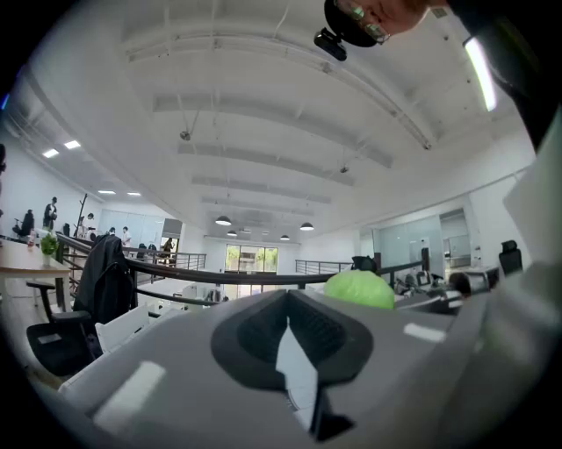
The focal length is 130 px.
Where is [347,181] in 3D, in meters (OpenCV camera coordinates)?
(2.029, -1.362, 3.869)

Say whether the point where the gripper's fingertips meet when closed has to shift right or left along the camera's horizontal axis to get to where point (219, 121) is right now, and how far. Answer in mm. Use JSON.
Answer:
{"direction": "left", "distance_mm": 1275}

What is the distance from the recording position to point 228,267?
565.8 cm

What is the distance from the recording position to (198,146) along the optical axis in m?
2.693

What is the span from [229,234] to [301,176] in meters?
3.997

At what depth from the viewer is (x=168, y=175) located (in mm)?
2736

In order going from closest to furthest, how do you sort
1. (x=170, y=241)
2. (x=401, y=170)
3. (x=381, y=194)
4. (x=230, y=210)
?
(x=401, y=170), (x=381, y=194), (x=170, y=241), (x=230, y=210)

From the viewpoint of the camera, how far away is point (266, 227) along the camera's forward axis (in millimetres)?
6426

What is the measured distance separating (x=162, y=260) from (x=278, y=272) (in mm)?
4602

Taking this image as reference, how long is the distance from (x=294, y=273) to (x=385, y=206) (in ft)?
14.929

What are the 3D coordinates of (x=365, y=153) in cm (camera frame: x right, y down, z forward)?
(187.5, -161.9, 252.8)

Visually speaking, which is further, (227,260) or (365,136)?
(227,260)

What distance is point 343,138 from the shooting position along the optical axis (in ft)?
7.626

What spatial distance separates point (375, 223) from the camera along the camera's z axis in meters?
3.408

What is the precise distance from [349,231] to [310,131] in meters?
3.582

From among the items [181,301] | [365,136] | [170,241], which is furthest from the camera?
[170,241]

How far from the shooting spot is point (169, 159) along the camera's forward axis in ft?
8.703

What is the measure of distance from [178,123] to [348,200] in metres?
5.236

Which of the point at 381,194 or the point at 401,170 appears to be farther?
the point at 381,194

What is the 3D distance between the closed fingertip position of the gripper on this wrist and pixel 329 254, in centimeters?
538.4

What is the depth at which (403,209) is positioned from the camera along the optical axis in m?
2.524

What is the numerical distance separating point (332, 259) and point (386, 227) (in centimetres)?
256.2

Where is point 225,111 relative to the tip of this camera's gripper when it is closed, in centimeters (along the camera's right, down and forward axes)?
(-100.2, -199.1, 164.1)

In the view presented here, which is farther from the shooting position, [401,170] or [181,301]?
[401,170]

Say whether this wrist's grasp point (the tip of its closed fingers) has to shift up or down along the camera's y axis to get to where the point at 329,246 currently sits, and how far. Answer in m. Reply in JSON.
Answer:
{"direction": "down", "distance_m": 0.843}

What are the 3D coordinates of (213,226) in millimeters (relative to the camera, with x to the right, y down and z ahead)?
(-3341, 97, 5943)

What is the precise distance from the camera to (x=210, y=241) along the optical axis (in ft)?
19.142
